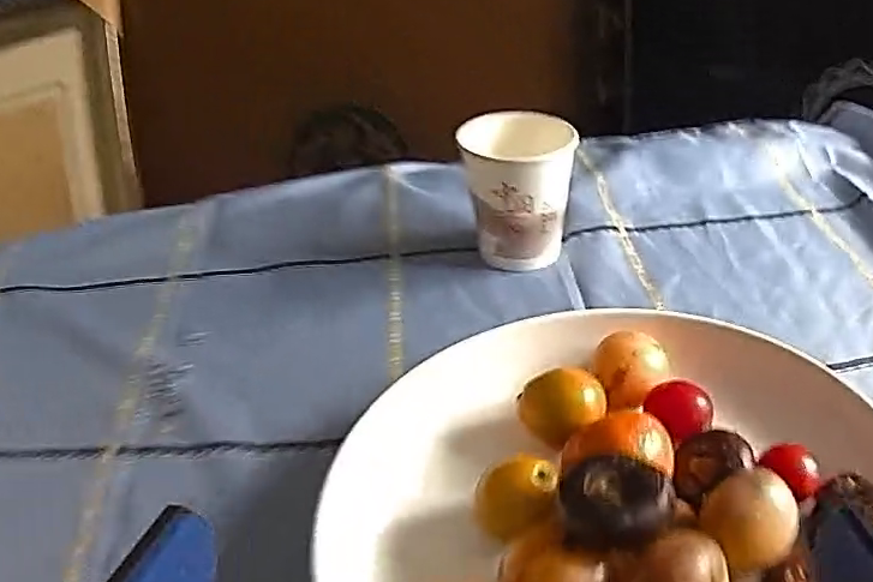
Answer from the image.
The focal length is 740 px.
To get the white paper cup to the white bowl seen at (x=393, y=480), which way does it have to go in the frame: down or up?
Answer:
Down.
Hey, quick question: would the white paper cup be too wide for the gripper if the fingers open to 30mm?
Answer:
Yes.
